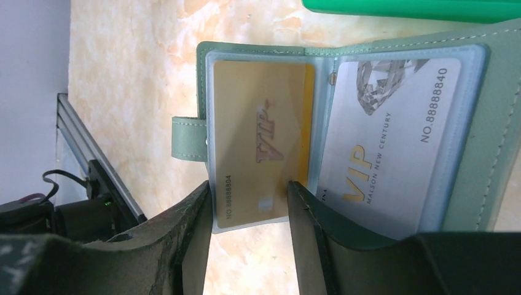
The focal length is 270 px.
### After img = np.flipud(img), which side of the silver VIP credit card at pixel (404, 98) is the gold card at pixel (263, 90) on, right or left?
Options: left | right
left

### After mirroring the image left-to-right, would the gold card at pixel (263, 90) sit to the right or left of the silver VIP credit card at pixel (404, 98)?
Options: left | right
right

